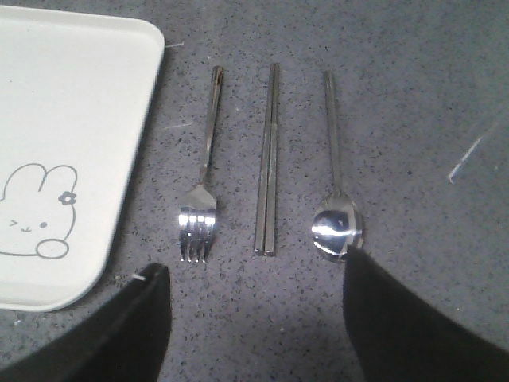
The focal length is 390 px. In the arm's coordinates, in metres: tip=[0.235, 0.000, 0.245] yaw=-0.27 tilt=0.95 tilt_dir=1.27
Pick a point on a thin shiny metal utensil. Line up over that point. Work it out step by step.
Thin shiny metal utensil: at (338, 227)
Where the gripper would land: (254, 367)
Offset right in the image ≈ 0.059 m
Offset up in the image ≈ 0.087 m
Image right, in the arm's axes = (cos(yaw), sin(yaw)) = (cos(-0.27), sin(-0.27)) = (0.964, -0.267)
Image up, in the arm's axes = (-sin(yaw), cos(yaw)) = (0.267, 0.964)
Move = offset right * image right + offset up * image up = 0.059 * (0.964, -0.267) + 0.087 * (0.267, 0.964) = (0.080, 0.068) m
Target = tip + move = (0.235, 0.000) + (0.080, 0.068) = (0.315, 0.068) m
Length of the move = sqrt(0.080^2 + 0.068^2) = 0.105 m
Already lined up (within 0.02 m)? 0.105 >= 0.02, so no
